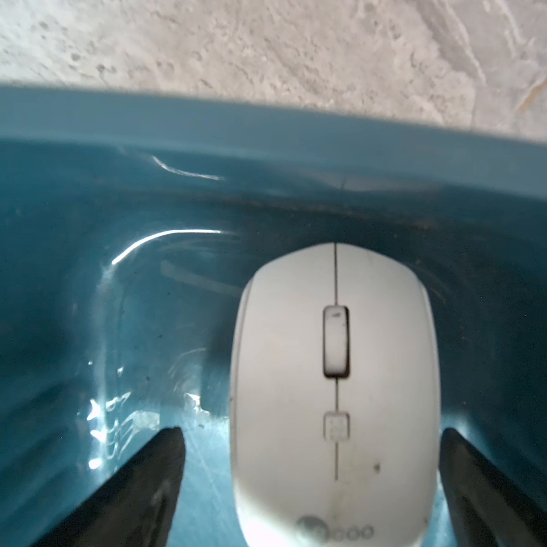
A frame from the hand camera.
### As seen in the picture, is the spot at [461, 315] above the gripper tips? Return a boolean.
true

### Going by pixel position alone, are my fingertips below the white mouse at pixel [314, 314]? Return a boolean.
true

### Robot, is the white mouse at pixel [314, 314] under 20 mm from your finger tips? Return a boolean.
false

